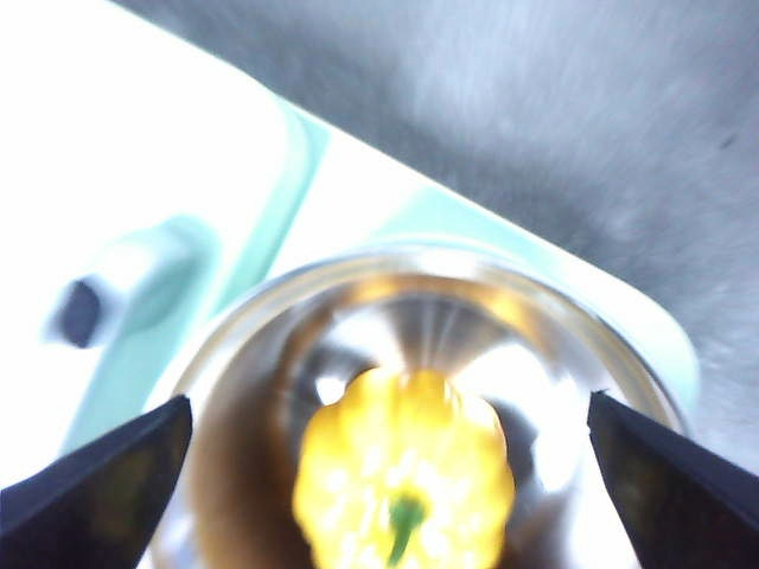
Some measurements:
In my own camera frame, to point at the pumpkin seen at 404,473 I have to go down.
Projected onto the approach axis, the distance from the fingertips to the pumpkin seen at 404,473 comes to 35 mm.
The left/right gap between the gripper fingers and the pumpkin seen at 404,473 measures 4 mm to the right.
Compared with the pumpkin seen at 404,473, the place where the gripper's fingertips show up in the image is higher.
